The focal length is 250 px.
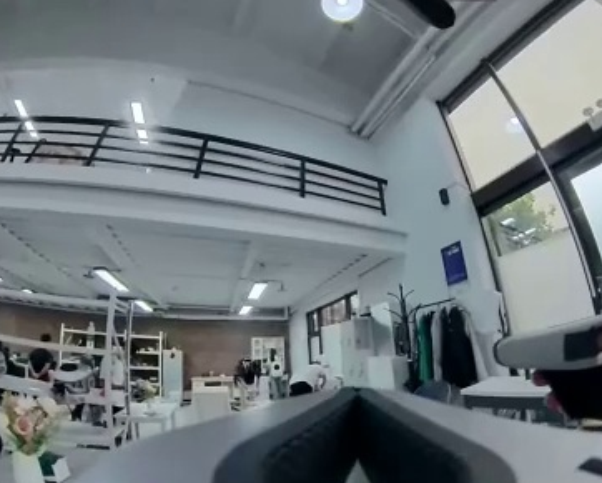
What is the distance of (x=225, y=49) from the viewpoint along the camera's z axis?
363.3cm

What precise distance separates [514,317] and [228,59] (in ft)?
17.142

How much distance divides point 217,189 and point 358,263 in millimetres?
2565

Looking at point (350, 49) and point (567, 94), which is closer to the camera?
point (567, 94)

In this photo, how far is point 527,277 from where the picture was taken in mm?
1836

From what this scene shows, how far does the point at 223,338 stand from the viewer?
6766mm

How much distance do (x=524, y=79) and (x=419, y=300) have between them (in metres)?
3.068

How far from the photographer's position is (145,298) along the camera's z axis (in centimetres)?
566.0

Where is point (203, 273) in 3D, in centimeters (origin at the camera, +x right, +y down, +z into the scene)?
(-174.0, 55.1, 447.4)

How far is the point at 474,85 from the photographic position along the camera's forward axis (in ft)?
8.834

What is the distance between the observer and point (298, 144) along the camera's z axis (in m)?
3.682

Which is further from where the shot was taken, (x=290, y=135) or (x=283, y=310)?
(x=283, y=310)

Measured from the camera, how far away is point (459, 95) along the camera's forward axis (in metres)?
2.923

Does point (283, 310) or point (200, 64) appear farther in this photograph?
point (283, 310)

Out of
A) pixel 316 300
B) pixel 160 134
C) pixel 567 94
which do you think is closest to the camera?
pixel 567 94

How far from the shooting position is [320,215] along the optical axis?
9.387ft

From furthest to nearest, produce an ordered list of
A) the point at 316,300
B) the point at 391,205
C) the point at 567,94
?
1. the point at 316,300
2. the point at 391,205
3. the point at 567,94

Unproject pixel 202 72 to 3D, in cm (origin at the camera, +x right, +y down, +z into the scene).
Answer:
(-153.2, -245.8, 339.5)

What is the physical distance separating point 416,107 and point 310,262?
3.015 m

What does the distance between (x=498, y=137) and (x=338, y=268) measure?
3349 millimetres

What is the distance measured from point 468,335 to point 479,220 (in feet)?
4.517

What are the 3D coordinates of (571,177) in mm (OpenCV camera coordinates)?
(2425, -689, 1472)

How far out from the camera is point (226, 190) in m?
2.617
